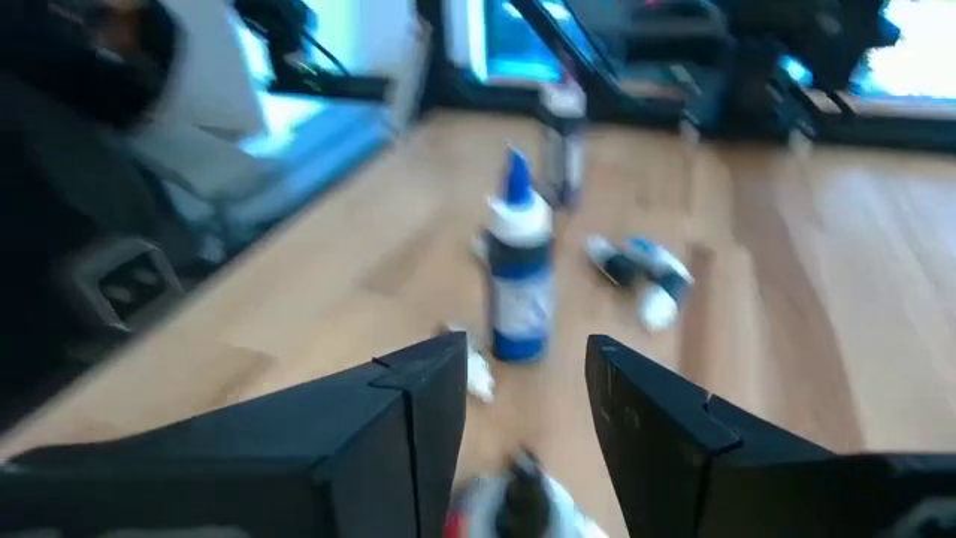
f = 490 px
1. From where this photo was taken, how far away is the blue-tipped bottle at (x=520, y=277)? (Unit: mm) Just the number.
236
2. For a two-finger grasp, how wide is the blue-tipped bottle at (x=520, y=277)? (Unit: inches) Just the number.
1.2
